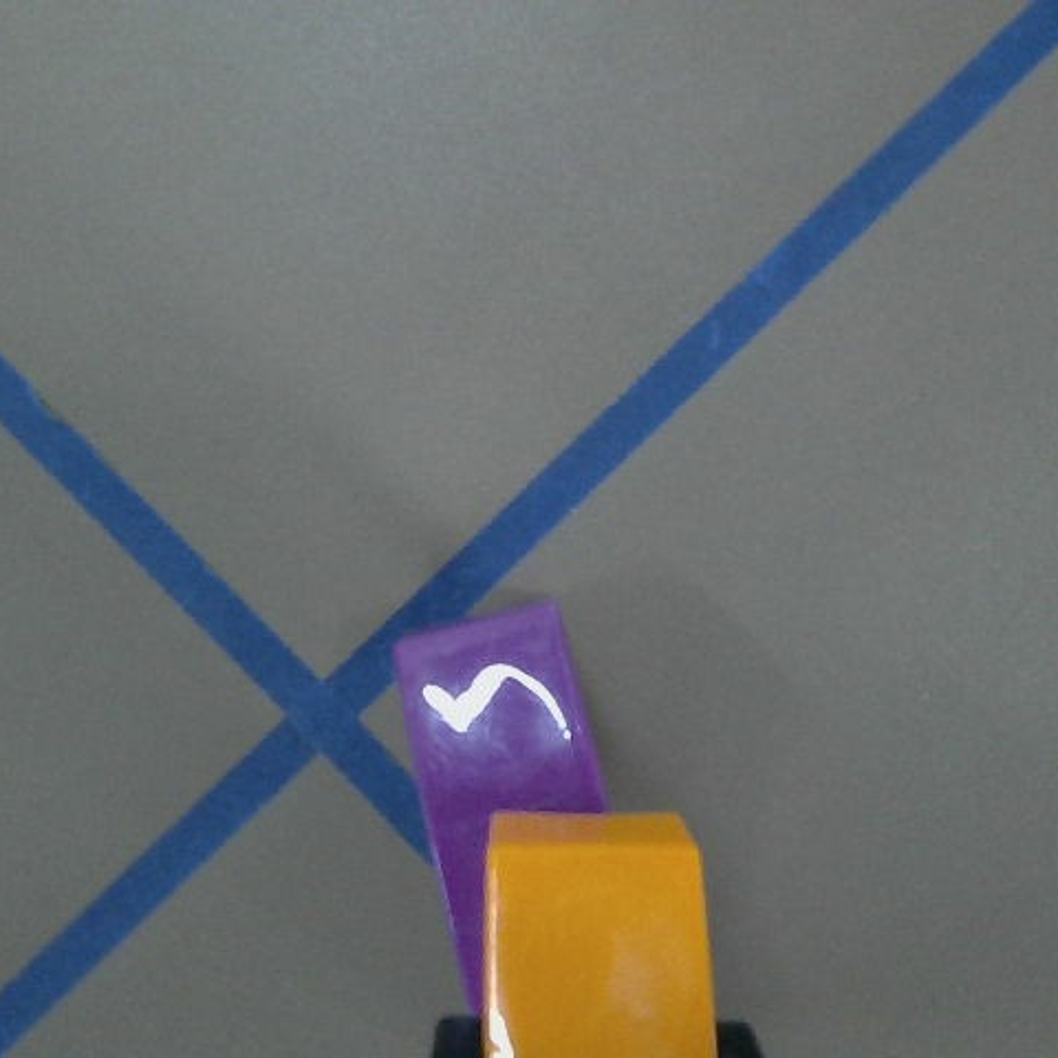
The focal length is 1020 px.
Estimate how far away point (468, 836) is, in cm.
17.8
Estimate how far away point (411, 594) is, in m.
0.21
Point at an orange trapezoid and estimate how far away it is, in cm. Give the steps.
Position in the image: (600, 940)
Opposite edges: (486, 935), (708, 935)
Apparent span = 708 - 486 = 222 px
Physical span ≈ 3.2 cm
Depth = focal length × physical span / apparent span = 1020 × 3.2 / 222 = 14.7 cm
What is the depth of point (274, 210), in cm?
20.7
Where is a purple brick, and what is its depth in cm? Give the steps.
Position in the image: (497, 739)
Opposite edges: (427, 826), (602, 783)
Apparent span = √((602 - 427)² + (826 - 783)²) = 180 px
Physical span ≈ 3.2 cm
Depth = focal length × physical span / apparent span = 1020 × 3.2 / 180 = 18.1 cm
